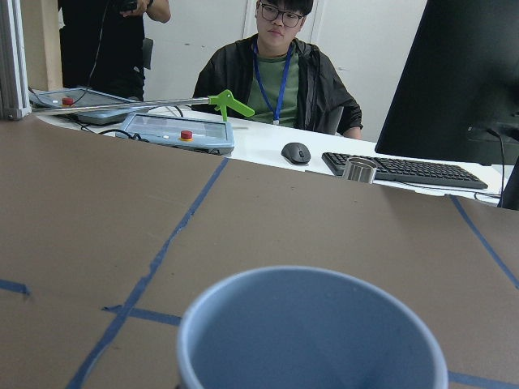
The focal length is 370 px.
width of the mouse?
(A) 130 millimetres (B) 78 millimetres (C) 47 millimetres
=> (B)
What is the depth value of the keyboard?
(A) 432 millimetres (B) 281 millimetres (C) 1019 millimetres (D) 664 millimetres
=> (C)
